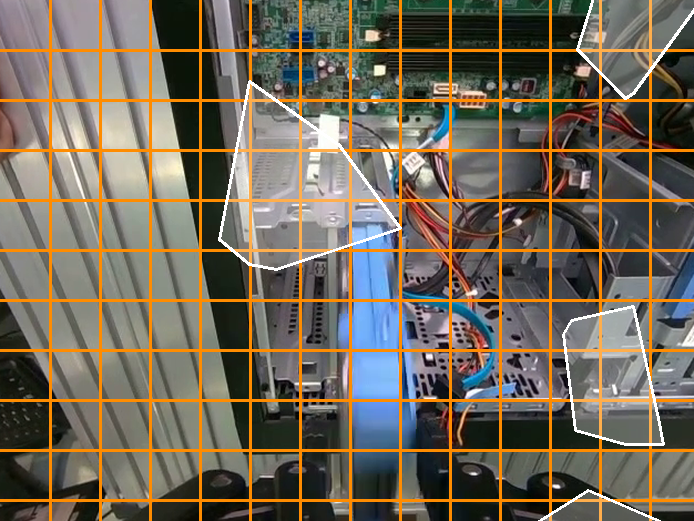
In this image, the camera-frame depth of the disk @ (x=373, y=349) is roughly 148 mm.
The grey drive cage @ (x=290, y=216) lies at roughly 224 mm from the camera.
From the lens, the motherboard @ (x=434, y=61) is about 310 mm away.
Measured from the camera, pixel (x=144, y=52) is 327 mm away.
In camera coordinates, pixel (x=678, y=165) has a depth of 300 mm.
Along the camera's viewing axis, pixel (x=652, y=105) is 344 mm out.
